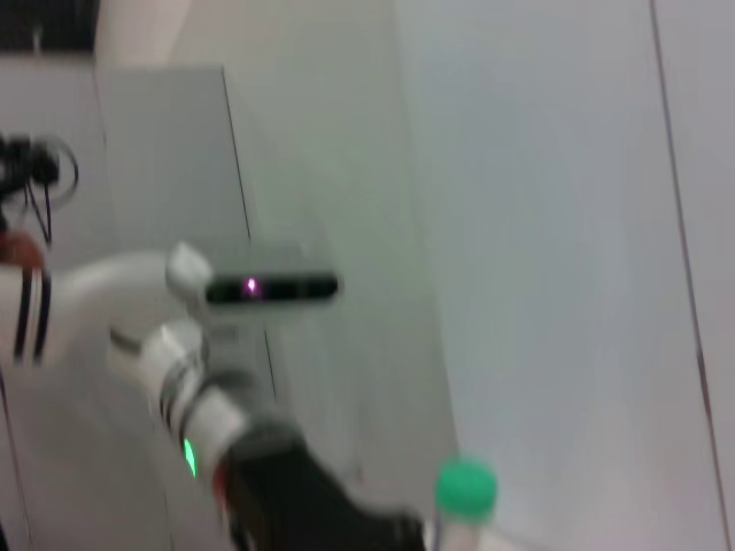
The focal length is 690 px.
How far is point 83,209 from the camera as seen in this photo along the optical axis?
1890 mm

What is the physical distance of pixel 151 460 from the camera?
6.775 feet

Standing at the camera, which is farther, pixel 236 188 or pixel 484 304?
pixel 236 188

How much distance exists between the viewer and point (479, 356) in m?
0.94

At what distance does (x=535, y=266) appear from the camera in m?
0.80

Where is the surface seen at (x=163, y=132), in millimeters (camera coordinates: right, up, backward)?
(-586, 401, -1937)

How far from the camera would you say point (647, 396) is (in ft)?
2.23

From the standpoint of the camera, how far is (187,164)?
1.96 metres

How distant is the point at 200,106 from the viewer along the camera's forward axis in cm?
196.4

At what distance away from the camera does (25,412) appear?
1991 mm

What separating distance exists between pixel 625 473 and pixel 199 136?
1.57 m

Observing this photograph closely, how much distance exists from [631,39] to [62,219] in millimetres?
1646

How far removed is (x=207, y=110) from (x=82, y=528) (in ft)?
4.12

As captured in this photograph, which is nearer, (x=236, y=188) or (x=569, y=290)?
(x=569, y=290)

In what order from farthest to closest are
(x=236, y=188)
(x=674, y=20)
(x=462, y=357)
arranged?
(x=236, y=188) > (x=462, y=357) > (x=674, y=20)

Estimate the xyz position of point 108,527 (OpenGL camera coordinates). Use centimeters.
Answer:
(-77.7, -73.0, -204.7)

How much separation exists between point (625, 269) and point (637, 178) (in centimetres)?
9.0
